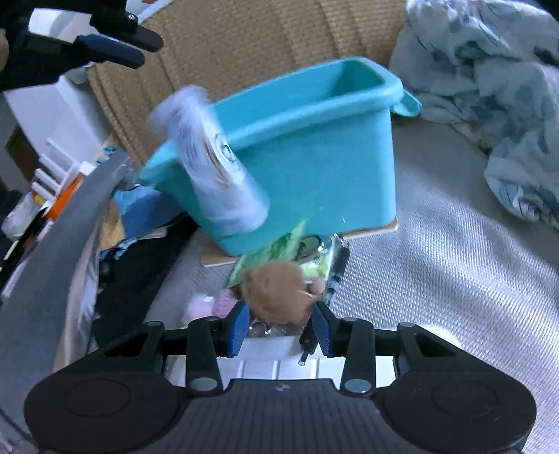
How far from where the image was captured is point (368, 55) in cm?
37.0

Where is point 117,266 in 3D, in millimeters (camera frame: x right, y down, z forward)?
(-260, 29, 359)

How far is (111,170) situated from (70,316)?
0.322 metres

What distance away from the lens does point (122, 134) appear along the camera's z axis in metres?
0.492

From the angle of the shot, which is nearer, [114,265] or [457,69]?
[457,69]

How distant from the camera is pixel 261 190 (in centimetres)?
23.3

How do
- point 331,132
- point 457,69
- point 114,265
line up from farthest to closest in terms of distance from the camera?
point 114,265
point 457,69
point 331,132

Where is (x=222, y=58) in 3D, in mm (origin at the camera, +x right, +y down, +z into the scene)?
(-111, -367, 398)

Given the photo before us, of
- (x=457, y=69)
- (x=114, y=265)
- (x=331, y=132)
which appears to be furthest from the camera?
(x=114, y=265)

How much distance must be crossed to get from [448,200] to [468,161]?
7.8 centimetres

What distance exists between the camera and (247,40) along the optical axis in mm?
373

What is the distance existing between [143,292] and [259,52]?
0.463 metres

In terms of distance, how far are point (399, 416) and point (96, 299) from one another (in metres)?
0.438

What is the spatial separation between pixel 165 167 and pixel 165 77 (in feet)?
1.244

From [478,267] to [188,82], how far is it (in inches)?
22.19

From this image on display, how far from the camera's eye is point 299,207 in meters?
0.249

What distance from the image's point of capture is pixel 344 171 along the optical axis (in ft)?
0.696

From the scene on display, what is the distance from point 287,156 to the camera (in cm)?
20.1

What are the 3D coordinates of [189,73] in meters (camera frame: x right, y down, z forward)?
(-0.182, -0.350, 0.414)

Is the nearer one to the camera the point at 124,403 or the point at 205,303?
the point at 124,403

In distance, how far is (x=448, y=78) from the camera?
0.250 m

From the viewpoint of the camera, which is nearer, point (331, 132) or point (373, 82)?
point (331, 132)

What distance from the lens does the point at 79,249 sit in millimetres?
353
